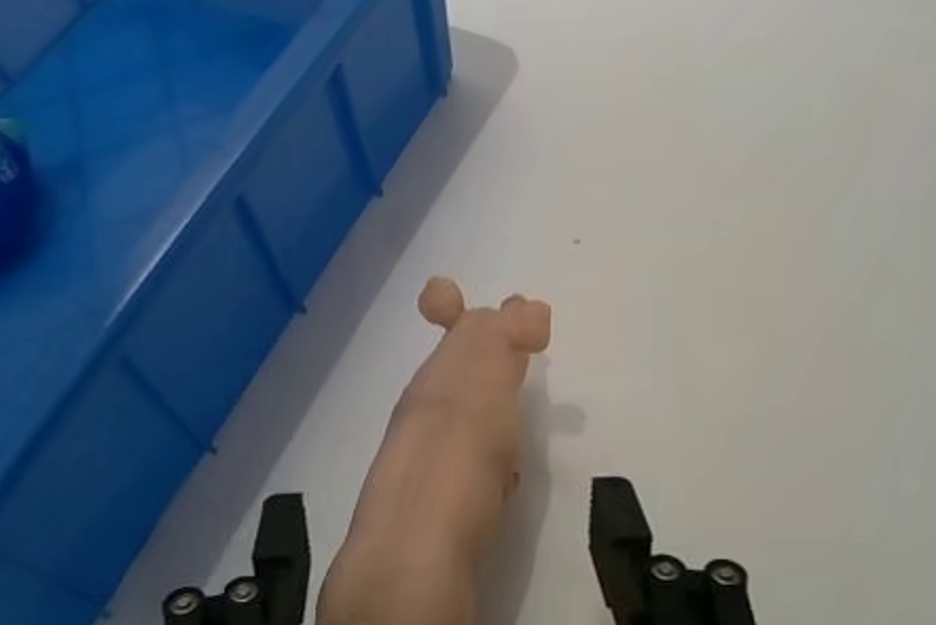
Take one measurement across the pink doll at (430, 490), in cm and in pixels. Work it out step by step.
Real size: about 2.8 cm
Edge pixels: (368, 473), (504, 511)
Apparent size = sqrt((504 - 368)^2 + (511 - 473)^2) = 141 px
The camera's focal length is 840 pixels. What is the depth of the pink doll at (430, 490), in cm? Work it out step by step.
Depth = focal length * real size / apparent size = 840 * 2.8 / 141 = 16.7 cm
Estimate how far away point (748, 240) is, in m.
0.238
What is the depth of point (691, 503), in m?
0.199
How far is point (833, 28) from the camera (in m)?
0.280
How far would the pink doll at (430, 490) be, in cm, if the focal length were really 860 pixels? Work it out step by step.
Depth = focal length * real size / apparent size = 860 * 2.8 / 141 = 17.1 cm
